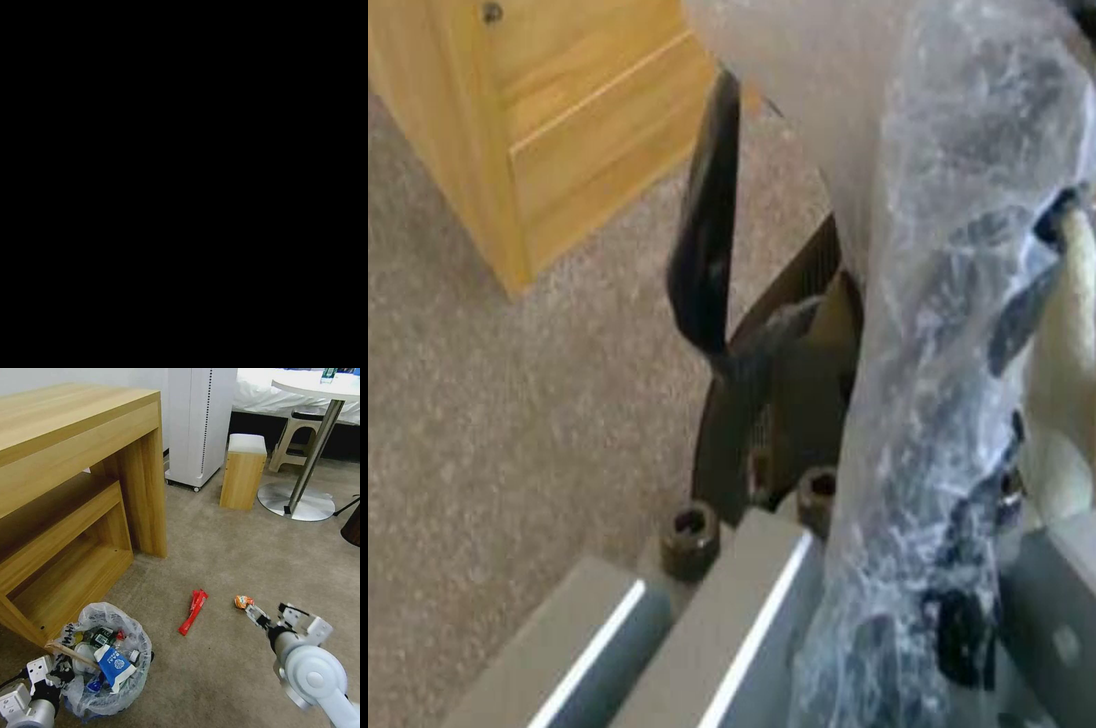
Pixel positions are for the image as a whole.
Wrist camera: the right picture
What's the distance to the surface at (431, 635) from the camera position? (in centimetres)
~33.5 cm
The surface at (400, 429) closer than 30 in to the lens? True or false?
true
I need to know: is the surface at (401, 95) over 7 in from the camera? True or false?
true
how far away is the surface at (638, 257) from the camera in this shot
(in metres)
~0.427 m
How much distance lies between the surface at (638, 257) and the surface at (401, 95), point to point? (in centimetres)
~14.8 cm
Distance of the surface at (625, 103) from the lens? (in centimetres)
~37.3 cm
